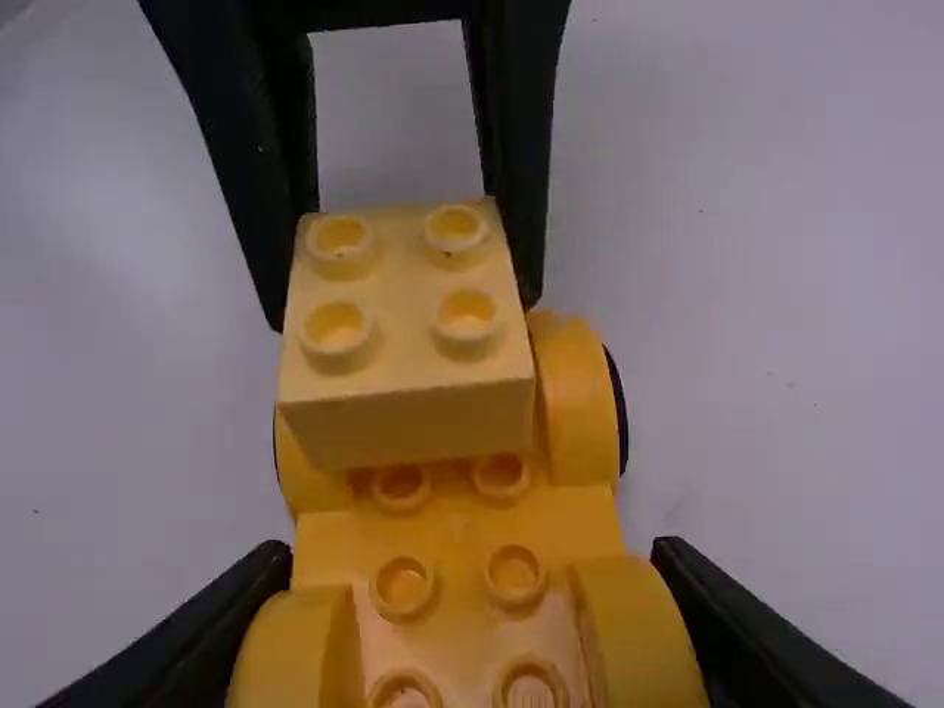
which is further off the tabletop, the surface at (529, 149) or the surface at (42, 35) The surface at (529, 149)
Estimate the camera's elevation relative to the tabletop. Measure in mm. 106 mm
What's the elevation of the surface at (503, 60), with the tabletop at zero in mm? 71 mm
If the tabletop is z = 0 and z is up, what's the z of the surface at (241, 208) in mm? 60 mm
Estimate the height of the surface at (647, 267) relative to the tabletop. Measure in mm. 0 mm
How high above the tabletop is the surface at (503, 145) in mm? 62 mm
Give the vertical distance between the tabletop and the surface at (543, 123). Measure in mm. 63 mm
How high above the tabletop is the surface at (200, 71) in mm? 76 mm
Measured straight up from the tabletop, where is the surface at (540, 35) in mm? 73 mm
